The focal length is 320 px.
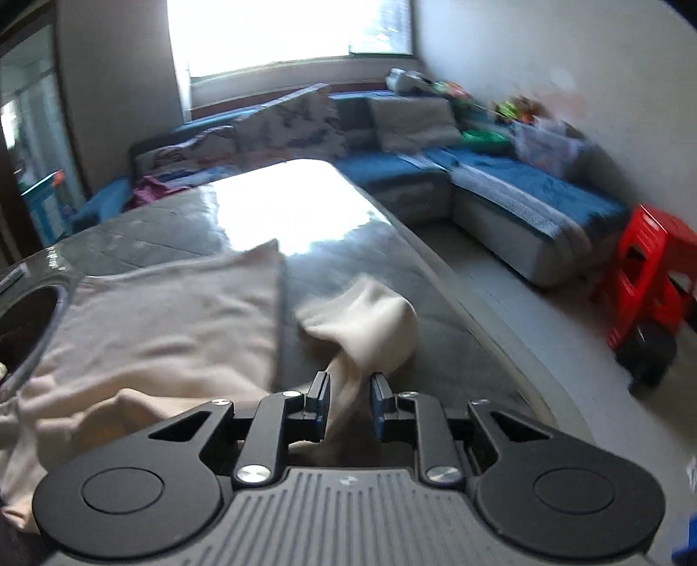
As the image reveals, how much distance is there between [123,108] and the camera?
1.380m

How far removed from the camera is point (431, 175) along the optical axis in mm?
1545

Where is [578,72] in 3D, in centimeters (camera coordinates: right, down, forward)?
(130.0, -130.8, 111.4)

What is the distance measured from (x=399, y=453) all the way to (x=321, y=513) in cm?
14.7

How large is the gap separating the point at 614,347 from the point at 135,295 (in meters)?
1.470

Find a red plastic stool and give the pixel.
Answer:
(649,279)

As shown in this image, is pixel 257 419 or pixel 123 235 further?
pixel 123 235

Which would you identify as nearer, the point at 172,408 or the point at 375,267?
the point at 172,408

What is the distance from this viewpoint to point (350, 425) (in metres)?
0.178

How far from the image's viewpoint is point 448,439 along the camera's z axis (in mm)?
70

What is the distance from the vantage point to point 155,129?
5.120ft

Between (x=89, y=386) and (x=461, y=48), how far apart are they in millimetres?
2894

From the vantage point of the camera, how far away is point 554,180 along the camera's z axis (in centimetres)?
135.8

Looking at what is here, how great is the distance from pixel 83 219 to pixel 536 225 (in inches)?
76.72

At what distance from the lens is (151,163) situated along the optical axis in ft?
4.922

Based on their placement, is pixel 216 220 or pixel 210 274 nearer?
pixel 210 274

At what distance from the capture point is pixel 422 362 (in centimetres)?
23.0

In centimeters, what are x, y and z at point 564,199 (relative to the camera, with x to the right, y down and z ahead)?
(98.5, -47.1, 118.5)
